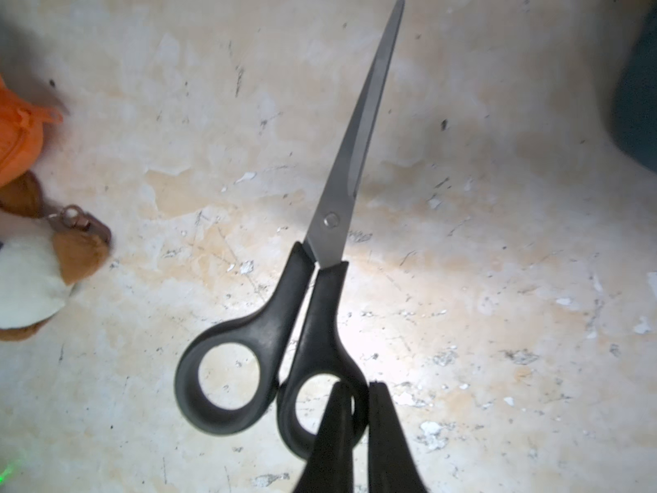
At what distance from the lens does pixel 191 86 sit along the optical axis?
6.86 inches

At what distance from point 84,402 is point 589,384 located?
0.353 meters

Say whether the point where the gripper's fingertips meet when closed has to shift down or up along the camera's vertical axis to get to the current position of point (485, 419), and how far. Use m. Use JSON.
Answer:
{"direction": "down", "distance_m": 0.065}

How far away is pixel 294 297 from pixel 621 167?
0.216 m

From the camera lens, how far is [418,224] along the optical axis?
17.5 centimetres

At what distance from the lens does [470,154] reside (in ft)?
0.545

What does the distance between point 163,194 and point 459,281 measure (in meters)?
0.198

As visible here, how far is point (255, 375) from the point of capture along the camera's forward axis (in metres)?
0.196

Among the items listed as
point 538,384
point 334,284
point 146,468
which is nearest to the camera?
point 334,284

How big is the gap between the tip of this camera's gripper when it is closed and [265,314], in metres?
0.044

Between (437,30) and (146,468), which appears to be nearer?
(437,30)

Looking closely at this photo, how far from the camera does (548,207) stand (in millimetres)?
167

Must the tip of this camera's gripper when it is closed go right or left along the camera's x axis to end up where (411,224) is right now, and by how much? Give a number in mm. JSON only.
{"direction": "right", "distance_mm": 42}

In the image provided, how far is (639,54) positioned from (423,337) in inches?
8.14

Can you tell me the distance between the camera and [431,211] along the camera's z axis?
0.173m

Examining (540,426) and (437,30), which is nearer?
(437,30)

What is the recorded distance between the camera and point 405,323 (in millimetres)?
184

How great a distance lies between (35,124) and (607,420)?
1.336ft

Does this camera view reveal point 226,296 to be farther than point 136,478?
No

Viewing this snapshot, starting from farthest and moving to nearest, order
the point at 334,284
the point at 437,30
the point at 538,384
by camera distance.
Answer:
the point at 538,384 > the point at 437,30 > the point at 334,284

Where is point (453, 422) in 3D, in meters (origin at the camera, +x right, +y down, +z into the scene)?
(0.090, 0.117, 0.191)

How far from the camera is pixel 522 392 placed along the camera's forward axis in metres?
0.185

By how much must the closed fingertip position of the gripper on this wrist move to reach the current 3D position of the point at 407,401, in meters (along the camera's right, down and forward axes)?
(0.044, 0.051, 0.097)

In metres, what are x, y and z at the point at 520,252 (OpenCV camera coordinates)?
(0.126, 0.003, 0.172)

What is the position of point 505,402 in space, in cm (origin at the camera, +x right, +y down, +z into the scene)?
(12.6, 10.3, 18.7)

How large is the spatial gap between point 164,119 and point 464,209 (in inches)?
7.67

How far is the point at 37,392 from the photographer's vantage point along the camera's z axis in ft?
0.679
